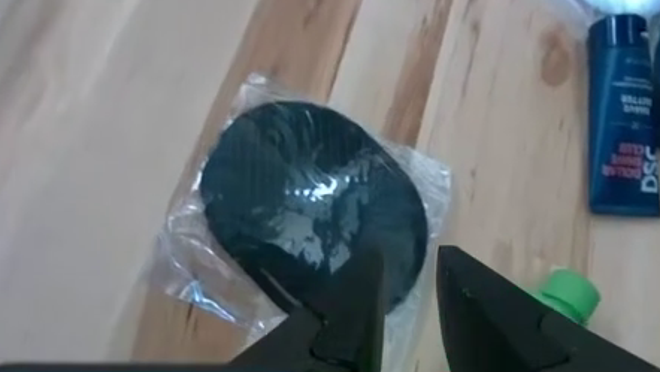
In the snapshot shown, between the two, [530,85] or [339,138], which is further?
[530,85]

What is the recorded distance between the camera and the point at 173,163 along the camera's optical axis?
0.626ft

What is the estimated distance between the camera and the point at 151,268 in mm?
179

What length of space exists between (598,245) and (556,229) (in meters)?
0.025

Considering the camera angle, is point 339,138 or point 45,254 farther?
point 339,138

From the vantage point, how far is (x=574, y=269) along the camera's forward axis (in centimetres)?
22.0

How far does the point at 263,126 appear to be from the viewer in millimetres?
197

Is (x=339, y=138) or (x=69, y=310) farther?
(x=339, y=138)

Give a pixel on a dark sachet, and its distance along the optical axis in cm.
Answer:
(623, 117), 23.1 cm

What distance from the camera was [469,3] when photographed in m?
0.250

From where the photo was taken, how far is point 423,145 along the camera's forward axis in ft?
0.720

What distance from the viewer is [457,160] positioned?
0.727 feet

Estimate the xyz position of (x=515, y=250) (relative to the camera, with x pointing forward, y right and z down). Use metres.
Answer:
(0.216, 0.085, 0.029)

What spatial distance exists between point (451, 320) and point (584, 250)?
170 mm

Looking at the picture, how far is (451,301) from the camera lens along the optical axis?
0.286 ft

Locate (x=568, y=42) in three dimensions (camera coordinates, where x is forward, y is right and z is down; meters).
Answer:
(0.260, 0.133, -0.080)

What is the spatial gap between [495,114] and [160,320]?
0.174 metres

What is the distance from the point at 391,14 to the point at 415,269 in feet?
0.409
